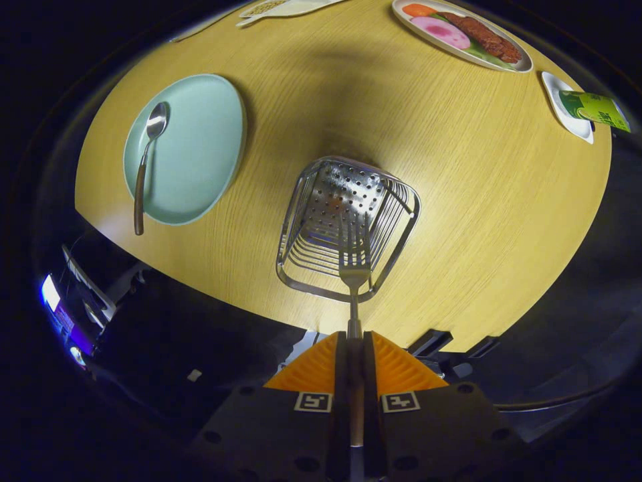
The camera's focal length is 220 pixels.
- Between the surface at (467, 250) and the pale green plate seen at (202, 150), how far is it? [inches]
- 13.7 in
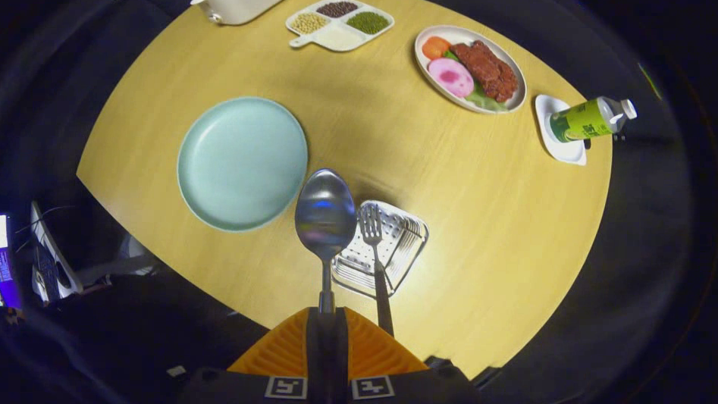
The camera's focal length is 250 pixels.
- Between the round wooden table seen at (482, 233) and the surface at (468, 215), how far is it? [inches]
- 1.6 in
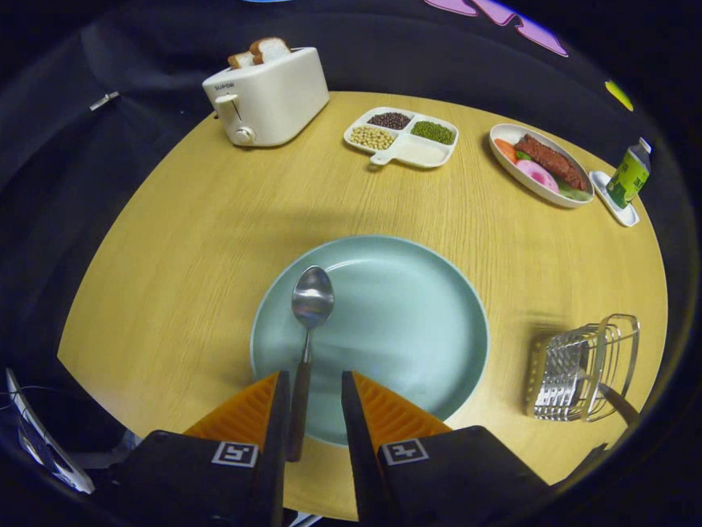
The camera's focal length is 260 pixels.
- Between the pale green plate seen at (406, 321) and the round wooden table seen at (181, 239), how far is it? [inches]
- 12.1 in
